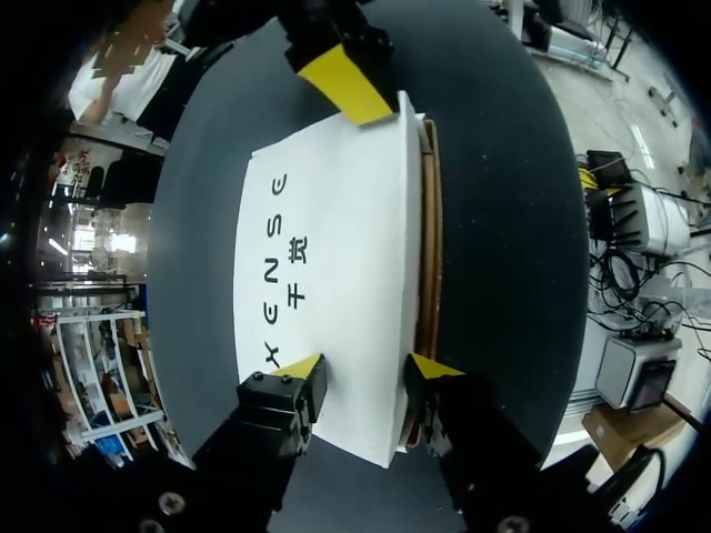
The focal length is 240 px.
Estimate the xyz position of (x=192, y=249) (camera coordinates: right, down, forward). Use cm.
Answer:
(-24.4, -3.6, 26.3)

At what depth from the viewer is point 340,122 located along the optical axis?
0.403ft

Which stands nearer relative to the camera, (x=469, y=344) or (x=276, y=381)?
(x=276, y=381)

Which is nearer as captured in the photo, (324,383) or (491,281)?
(324,383)

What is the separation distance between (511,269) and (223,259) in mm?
275

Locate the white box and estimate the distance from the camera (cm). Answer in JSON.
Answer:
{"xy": [333, 255], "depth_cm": 11.6}

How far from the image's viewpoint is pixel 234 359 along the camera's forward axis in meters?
0.226

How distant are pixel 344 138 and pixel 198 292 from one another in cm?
27.1

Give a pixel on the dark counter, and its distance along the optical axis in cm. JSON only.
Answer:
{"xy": [512, 243], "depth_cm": 13.1}

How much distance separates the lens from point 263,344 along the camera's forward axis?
14.7 cm

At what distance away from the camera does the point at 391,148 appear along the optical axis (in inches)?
4.17

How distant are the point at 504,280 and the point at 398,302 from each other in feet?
0.275

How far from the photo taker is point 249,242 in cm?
15.8

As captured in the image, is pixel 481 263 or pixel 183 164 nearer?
pixel 481 263

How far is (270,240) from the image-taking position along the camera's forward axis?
145mm

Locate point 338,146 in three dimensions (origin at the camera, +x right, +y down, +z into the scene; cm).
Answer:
(-1.6, -7.4, 11.9)

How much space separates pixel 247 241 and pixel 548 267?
0.215 meters

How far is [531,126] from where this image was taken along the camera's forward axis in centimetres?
12.0

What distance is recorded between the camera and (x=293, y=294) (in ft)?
0.430
